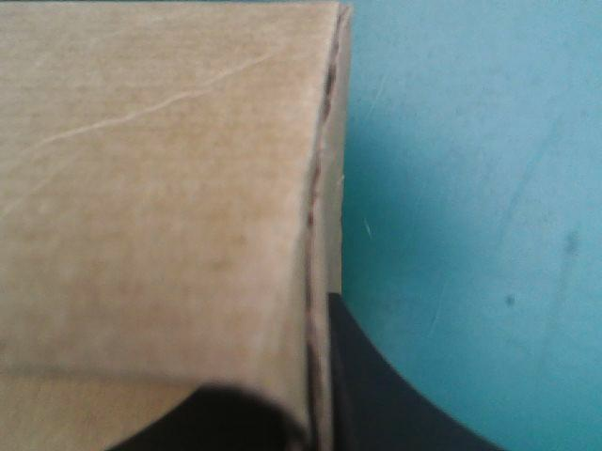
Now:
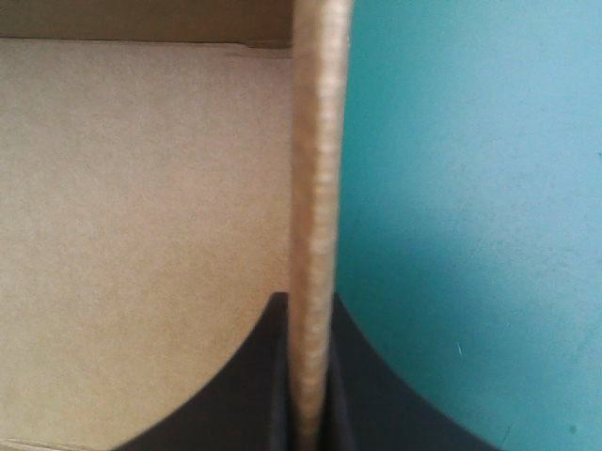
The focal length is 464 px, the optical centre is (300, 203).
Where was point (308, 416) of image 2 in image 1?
moved
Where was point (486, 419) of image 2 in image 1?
[407, 307]
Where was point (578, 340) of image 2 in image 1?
[513, 192]
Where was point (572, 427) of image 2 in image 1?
[509, 299]
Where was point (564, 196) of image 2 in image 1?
out of view
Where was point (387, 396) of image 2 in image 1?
on the gripper
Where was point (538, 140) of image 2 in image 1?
out of view
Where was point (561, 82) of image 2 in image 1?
out of view
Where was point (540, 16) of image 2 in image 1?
out of view
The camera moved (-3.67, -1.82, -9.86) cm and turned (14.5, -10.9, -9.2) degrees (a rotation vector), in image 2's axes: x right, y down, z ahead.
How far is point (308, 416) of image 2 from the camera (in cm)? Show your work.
Same point in image 1: it moved, so can't triangulate
Depth by eye ≈ 8.3 cm
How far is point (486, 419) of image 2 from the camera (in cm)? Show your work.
Same point in image 1: (407, 307)
Lens distortion: small
Corrected for the turn = (407, 307) rotated by (-14.5, 10.9, 9.2) degrees = (490, 480)
Disparity in y = 480 - 419 = 61 px
Pixels from centre = 480 - 203 = 277 px
Depth = (focal length × move down - pixels from centre × move ahead) / disparity = (464 × (-1.82) - 277 × (-9.86)) / 61 = (-844.48 - (-2731.22)) / 61 = 1886.74 / 61 = 30.9 cm
